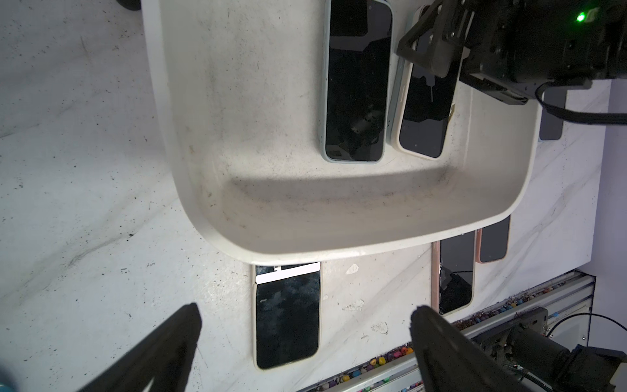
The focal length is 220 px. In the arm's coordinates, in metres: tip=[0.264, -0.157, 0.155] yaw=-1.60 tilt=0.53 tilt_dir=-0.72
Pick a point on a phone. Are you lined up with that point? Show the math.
Phone: at (358, 36)
Where the gripper would land: (278, 266)
Gap right in the picture ~ 0.099 m
Gap up in the picture ~ 0.192 m
Picture right, in the arm's axes = (cos(yaw), sin(yaw)) = (cos(-1.60), sin(-1.60)) = (-0.029, -1.000)
Picture up, in the arm's axes = (-sin(yaw), cos(yaw)) = (1.000, -0.029)
Move = gap right * picture right + gap up * picture up = 0.099 * (-0.029, -1.000) + 0.192 * (1.000, -0.029) = (0.189, -0.105) m
Goal = tip + move = (0.264, -0.157) + (0.189, -0.105) = (0.453, -0.262) m
Distance to move = sqrt(0.189**2 + (-0.105)**2) = 0.216 m
Lined up (within 0.02 m)? 0.216 >= 0.02, so no
